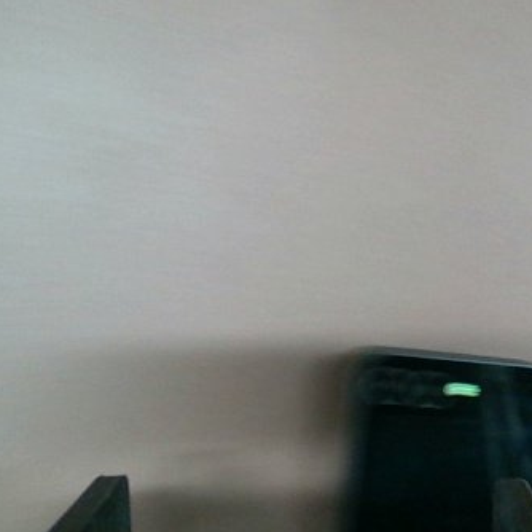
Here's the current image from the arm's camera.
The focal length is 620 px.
Measured against the claw, the small black phone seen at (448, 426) lies right.
The along-axis distance from the fingertips to the small black phone works out to 0.04 metres.
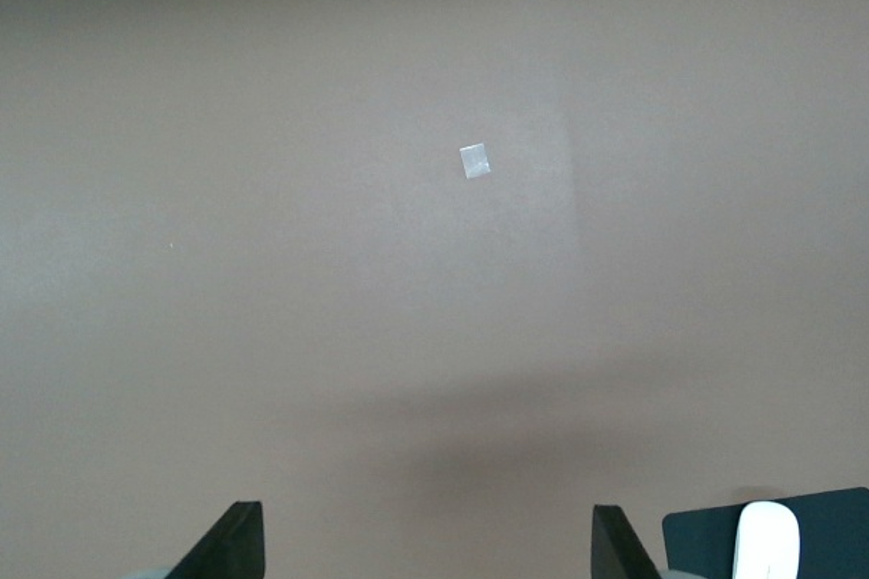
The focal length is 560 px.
Measured against the claw, the small pale tape square lies right.
The along-axis distance from the fingertips to the small pale tape square works out to 0.39 metres.
